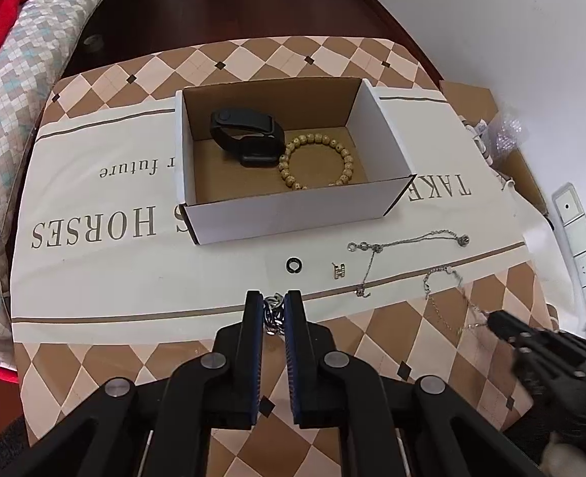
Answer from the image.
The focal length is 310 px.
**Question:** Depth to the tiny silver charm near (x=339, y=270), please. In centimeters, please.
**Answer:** 26.7 centimeters

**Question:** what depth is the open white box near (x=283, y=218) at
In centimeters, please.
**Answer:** 24.4 centimeters

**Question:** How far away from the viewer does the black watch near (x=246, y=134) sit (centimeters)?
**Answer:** 27.9 centimeters

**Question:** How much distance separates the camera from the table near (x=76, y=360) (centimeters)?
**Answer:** 20.4 centimeters

